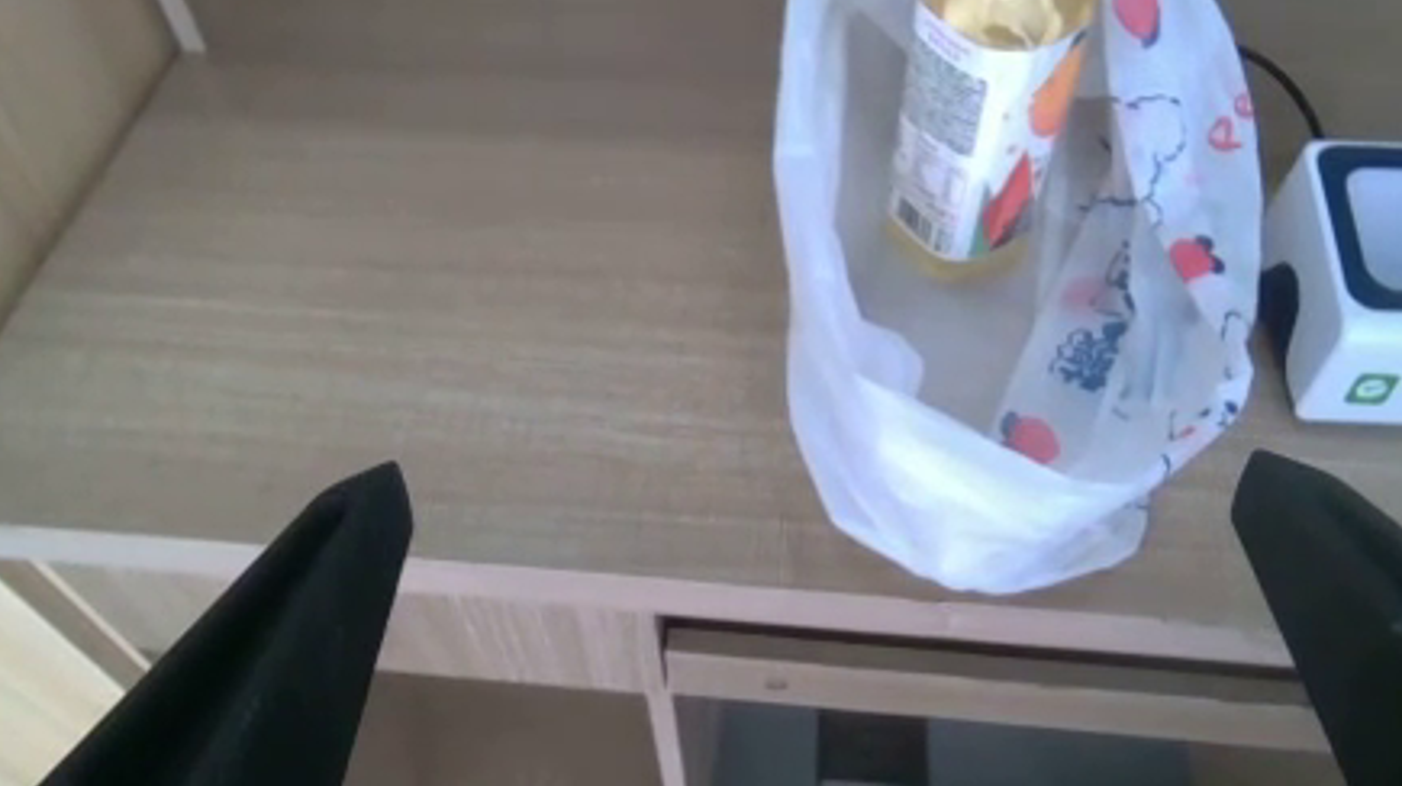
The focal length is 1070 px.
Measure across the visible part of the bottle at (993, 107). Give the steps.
Physical span ≈ 6.9 cm
Edge pixels: (903, 93), (1065, 119)
Apparent span = √((1065 − 903)² + (119 − 93)²) = 164 px
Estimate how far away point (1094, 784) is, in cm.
110.1
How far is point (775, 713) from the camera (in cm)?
114.1
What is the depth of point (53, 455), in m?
0.453
